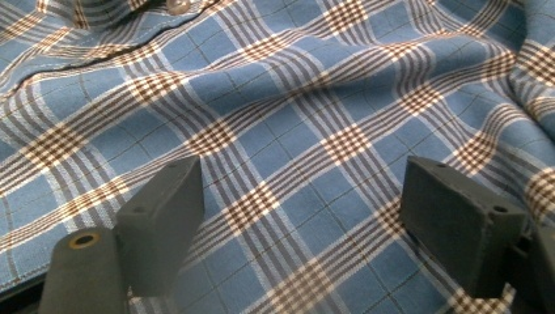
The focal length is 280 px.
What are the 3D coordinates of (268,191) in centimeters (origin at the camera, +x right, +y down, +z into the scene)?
(-0.3, 1.3, 10.7)

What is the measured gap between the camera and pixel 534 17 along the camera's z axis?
0.435ft

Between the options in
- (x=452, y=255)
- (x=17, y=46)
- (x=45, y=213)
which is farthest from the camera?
(x=17, y=46)

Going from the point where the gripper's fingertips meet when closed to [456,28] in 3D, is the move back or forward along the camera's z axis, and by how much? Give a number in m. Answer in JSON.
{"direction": "forward", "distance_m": 0.038}

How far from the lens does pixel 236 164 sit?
11.1 centimetres

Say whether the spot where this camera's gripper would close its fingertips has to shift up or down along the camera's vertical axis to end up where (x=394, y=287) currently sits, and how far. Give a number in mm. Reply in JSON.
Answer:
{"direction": "down", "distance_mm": 35}

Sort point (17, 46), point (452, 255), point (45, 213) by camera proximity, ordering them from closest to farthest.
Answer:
1. point (452, 255)
2. point (45, 213)
3. point (17, 46)

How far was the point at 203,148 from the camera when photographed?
0.112 metres

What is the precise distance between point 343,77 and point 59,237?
116mm

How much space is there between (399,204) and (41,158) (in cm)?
13.2

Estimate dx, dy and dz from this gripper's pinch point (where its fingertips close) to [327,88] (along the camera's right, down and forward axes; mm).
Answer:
(11, -36, 1)

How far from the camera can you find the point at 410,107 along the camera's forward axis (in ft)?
0.393

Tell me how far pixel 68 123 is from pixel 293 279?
97mm

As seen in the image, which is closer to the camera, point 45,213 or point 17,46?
point 45,213

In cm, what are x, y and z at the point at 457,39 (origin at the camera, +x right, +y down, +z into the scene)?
(7.8, -5.1, 12.1)

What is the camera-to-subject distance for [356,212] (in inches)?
4.03

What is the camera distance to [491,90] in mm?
124

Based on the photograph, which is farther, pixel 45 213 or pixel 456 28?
pixel 456 28

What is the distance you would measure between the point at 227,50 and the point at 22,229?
9.7 cm

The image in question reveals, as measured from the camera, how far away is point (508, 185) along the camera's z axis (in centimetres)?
10.5

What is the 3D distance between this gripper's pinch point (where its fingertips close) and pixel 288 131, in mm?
19

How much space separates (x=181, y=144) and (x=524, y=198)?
127 mm

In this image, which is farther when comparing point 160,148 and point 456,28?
point 456,28

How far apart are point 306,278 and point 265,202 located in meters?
0.030

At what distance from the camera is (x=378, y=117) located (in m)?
0.116

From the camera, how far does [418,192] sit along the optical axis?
0.082 m

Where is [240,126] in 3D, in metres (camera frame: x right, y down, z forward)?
(-0.014, -0.013, 0.113)
